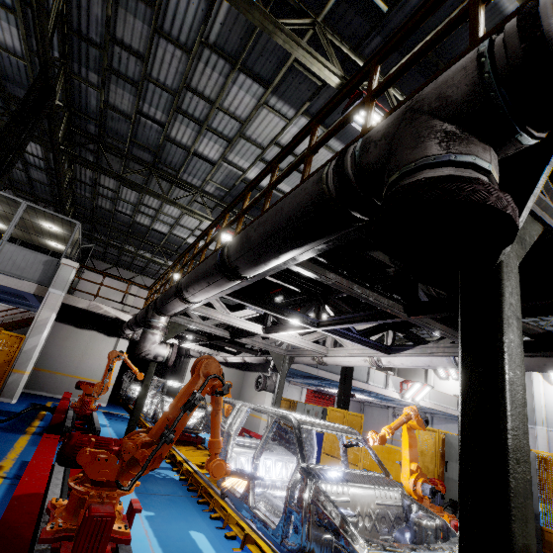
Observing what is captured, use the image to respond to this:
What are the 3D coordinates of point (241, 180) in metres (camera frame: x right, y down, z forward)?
(-1.28, -3.50, 11.58)

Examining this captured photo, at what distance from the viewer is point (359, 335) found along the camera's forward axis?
6.47 metres

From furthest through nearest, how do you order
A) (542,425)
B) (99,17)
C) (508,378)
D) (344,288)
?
(542,425), (99,17), (344,288), (508,378)

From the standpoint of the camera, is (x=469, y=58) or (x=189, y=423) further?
(x=189, y=423)

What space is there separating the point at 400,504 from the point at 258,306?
3.40 m

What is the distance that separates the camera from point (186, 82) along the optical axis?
27.5ft

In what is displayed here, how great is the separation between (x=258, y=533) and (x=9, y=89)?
13599mm

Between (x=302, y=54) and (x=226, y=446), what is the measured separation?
7202 mm

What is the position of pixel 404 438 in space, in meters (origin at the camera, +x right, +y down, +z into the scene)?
(2.55, 3.25, 6.36)

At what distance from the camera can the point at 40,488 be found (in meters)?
3.28

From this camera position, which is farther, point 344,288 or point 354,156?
point 344,288

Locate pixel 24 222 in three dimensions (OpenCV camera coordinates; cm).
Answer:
(-1164, -251, 1434)

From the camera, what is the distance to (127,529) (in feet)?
10.2

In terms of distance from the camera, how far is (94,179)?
13537 millimetres

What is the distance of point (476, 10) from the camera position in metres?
2.30

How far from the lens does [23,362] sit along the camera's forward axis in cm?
1105

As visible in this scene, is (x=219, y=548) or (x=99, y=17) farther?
(x=99, y=17)

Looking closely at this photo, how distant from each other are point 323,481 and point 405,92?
26.4 feet

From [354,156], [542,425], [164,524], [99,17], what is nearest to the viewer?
[354,156]

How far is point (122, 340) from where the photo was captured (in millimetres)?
16125

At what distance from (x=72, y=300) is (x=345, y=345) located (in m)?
10.9

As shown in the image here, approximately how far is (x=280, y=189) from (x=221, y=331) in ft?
18.8

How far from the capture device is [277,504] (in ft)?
16.6
